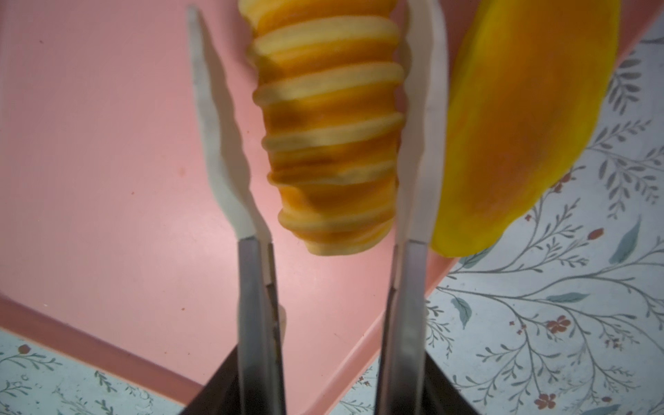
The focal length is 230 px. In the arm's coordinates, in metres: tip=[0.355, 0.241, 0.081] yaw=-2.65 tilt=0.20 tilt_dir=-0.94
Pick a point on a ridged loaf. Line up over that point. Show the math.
Ridged loaf: pixel (329, 144)
Going straight down, the gripper lands at: (329, 258)
Offset right in the picture ≈ 0.000 m
Offset up in the picture ≈ 0.070 m
Picture right, in the arm's axes = (cos(yaw), sin(yaw)) = (cos(-2.65), sin(-2.65)) = (-0.882, -0.472)
Picture up, in the arm's axes = (-sin(yaw), cos(yaw)) = (0.472, -0.882)
Move = offset right × picture right + offset up × picture up = 0.000 × (-0.882, -0.472) + 0.070 × (0.472, -0.882) = (0.033, -0.062) m
Target = tip + move = (0.355, 0.241) + (0.033, -0.062) = (0.388, 0.179) m
Length of the move = √(0.033² + (-0.062)²) = 0.070 m
Lined up to begin with (within 0.02 m)? 0.070 ≥ 0.02, so no
